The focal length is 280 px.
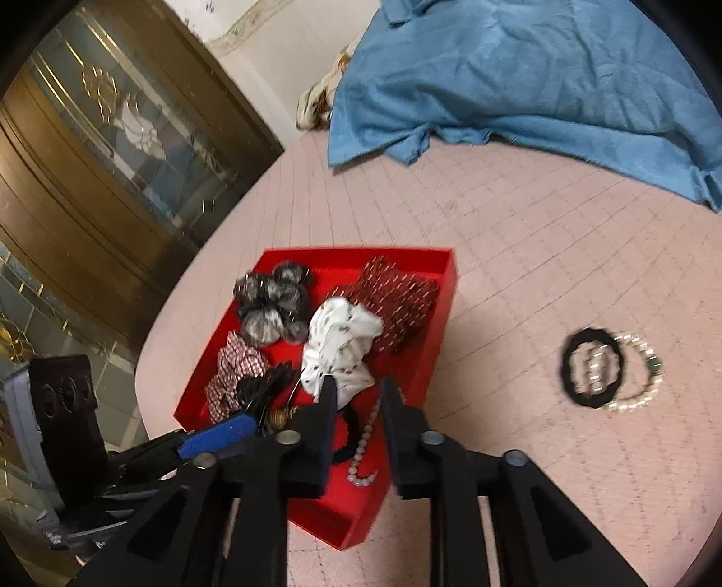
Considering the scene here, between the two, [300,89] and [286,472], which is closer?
[286,472]

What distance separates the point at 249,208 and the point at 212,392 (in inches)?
18.28

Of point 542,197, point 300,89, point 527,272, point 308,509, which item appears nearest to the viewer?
point 308,509

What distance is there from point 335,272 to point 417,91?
1.130 ft

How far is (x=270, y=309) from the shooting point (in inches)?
10.43

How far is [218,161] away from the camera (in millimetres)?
840

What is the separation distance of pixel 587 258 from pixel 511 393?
14.9 centimetres

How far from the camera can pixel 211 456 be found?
0.219ft

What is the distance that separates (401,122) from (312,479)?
51.2cm

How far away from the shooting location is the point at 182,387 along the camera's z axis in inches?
12.92

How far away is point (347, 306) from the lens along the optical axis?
0.22 metres

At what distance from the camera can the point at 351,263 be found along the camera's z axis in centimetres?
28.8

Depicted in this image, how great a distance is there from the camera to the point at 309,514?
16.1cm

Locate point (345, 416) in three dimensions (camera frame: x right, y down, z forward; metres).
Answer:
(-0.008, 0.081, 0.201)

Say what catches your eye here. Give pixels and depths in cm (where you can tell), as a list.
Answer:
- bead bracelet (363,444)
- red tray (445,289): 20.3 cm
- glass-panelled door (104,149)
- blue shirt (518,72)
- pearl bracelet (640,379)
- black hair tie (591,368)

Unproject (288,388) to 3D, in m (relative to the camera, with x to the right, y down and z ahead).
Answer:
(-0.060, 0.068, 0.233)

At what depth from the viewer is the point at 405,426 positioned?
0.280 feet

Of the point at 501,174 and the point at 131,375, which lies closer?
the point at 501,174
